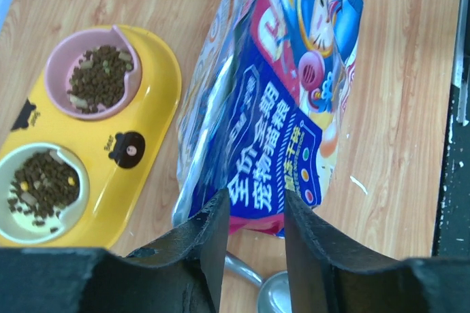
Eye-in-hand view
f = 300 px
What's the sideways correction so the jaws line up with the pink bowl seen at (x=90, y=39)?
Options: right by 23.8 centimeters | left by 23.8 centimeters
left by 23.8 centimeters
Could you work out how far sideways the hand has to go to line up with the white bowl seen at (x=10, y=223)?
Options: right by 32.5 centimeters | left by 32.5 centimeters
left by 32.5 centimeters
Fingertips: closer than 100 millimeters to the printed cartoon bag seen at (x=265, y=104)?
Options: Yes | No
Yes
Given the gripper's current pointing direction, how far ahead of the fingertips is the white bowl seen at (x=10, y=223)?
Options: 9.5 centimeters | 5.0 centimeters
9.5 centimeters
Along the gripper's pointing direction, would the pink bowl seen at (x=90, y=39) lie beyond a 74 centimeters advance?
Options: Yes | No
No
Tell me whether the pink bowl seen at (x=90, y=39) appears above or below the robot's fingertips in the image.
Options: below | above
above
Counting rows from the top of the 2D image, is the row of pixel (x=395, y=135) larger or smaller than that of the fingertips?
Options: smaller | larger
smaller
